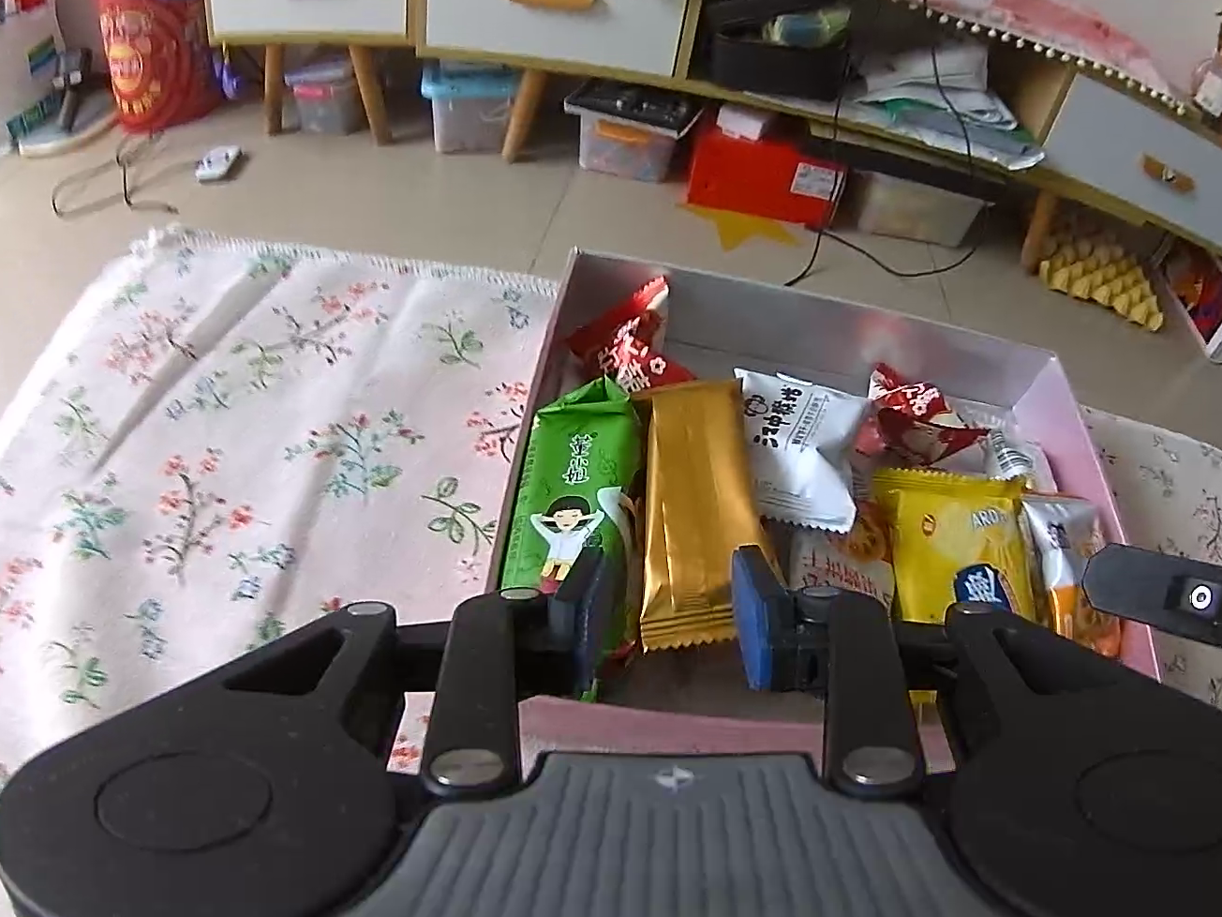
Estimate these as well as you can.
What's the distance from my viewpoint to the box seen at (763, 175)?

970 millimetres

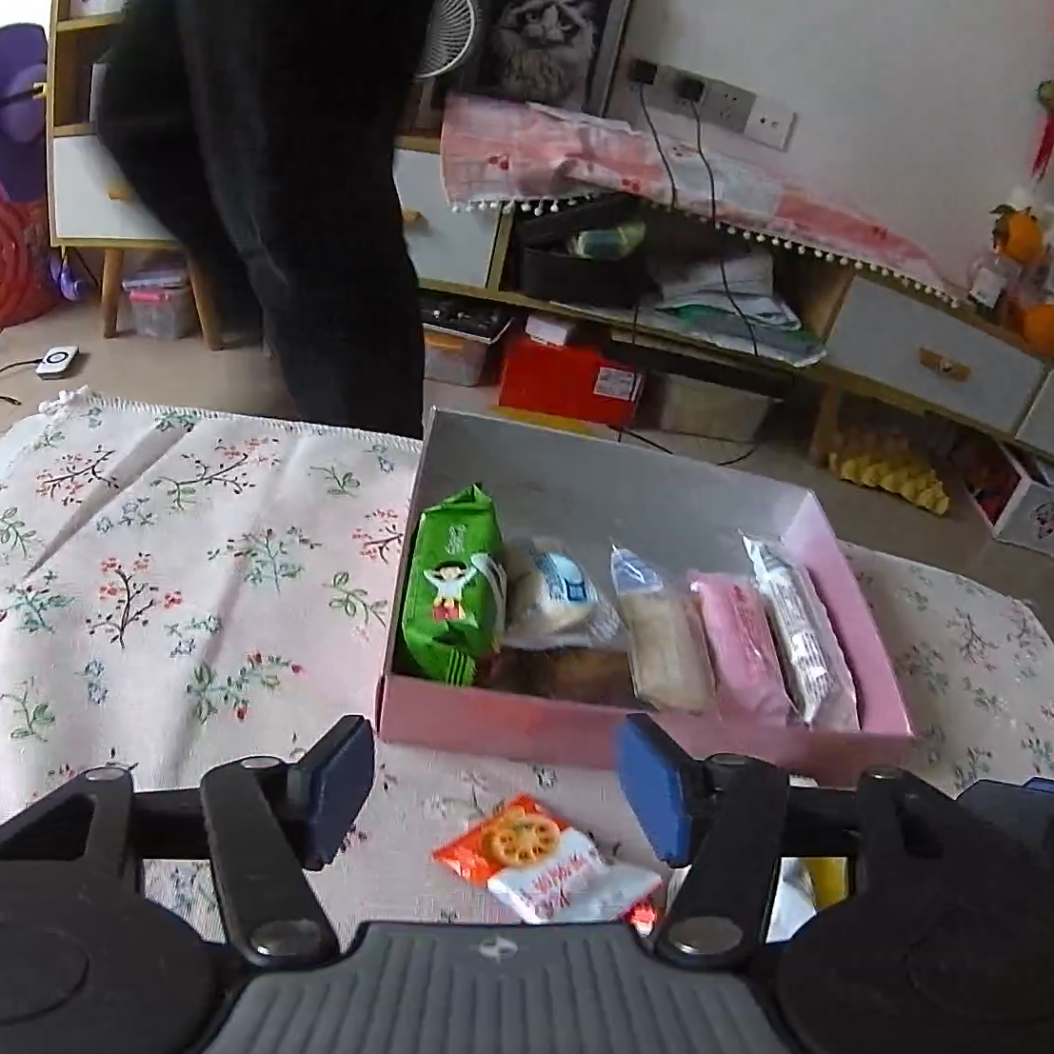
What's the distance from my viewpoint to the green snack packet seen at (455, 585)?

287 millimetres

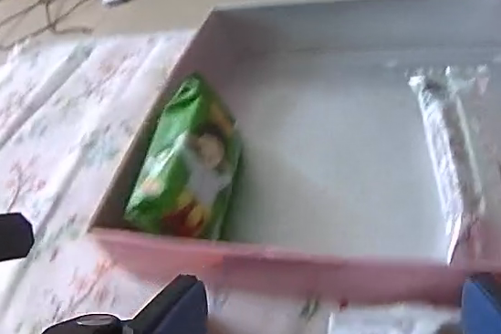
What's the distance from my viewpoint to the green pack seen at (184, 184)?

348 millimetres

